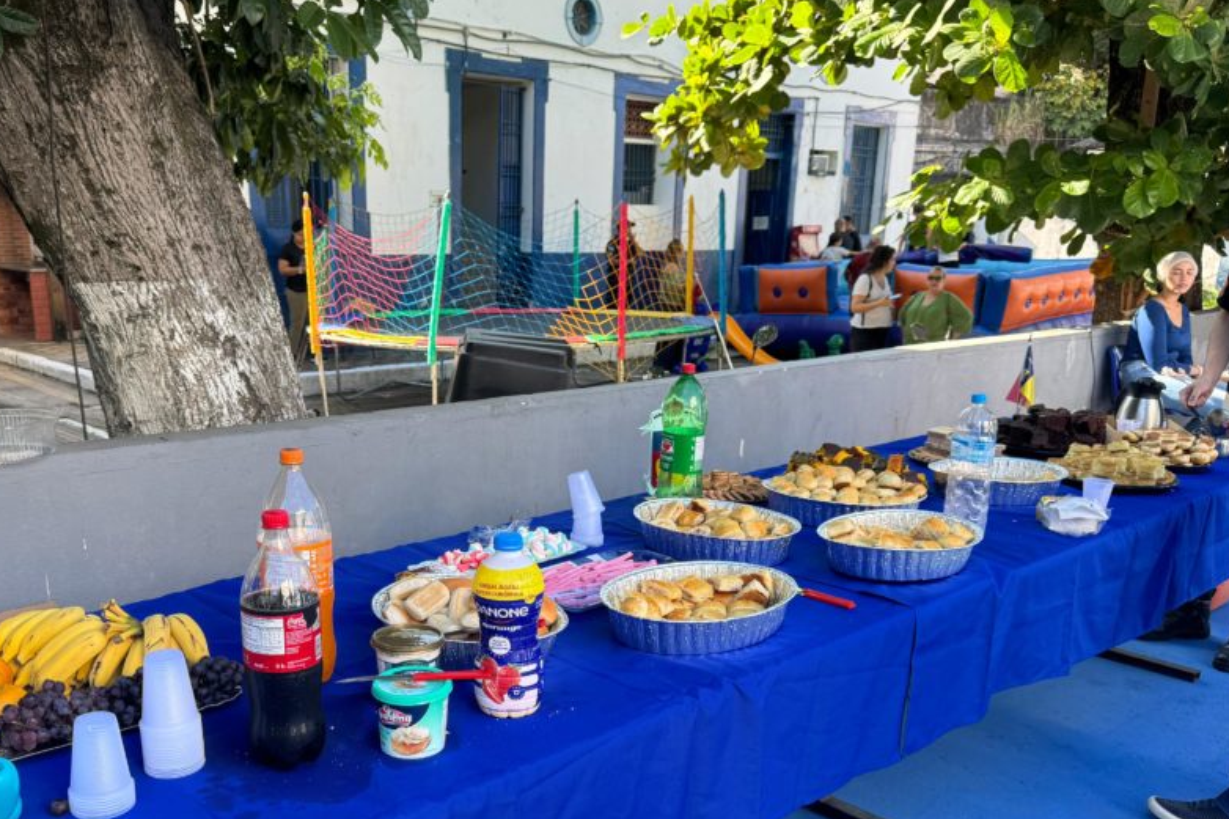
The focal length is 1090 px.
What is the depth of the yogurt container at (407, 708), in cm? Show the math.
Endpoints: (410, 667), (410, 761)
True size ≈ 14.6 cm
Size in pixels = 761 − 667 = 94 px
Distance from the camera = focal length × true size / size in pixels = 1090 × 14.6 / 94 = 169.3 cm
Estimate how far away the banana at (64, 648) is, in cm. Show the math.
Endpoints: (24, 685), (97, 616)
True size ≈ 17.7 cm
Size in pixels = √((97 − 24)² + (685 − 616)²) = 100 px
Distance from the camera = focal length × true size / size in pixels = 1090 × 17.7 / 100 = 192.9 cm
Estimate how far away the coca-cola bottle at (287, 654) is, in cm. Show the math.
Endpoints: (276, 509), (286, 768)
True size ≈ 39.3 cm
Size in pixels = √((286 − 276)² + (768 − 509)²) = 259 px
Distance from the camera = focal length × true size / size in pixels = 1090 × 39.3 / 259 = 165.4 cm
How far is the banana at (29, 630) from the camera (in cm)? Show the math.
Endpoints: (60, 607), (7, 661)
True size ≈ 13.8 cm
Size in pixels = √((60 − 7)² + (661 − 607)²) = 76 px
Distance from the camera = focal length × true size / size in pixels = 1090 × 13.8 / 76 = 197.9 cm
